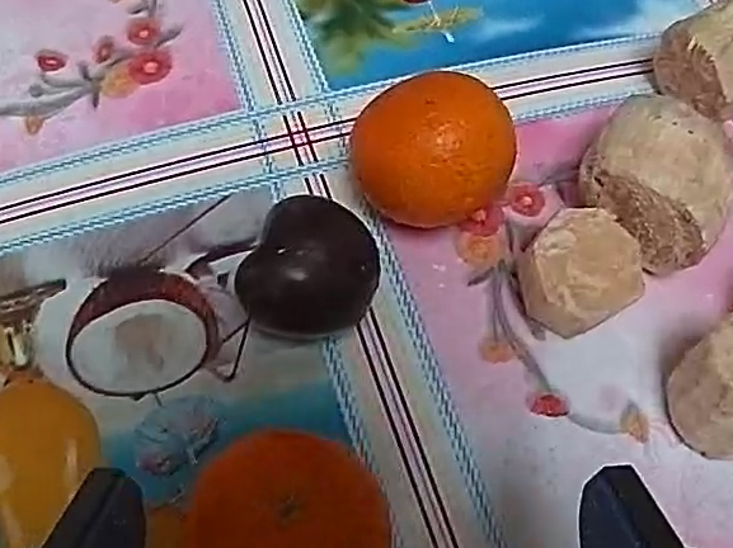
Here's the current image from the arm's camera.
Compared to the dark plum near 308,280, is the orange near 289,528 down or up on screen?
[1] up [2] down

2

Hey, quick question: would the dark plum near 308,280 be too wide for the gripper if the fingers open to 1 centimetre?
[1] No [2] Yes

2

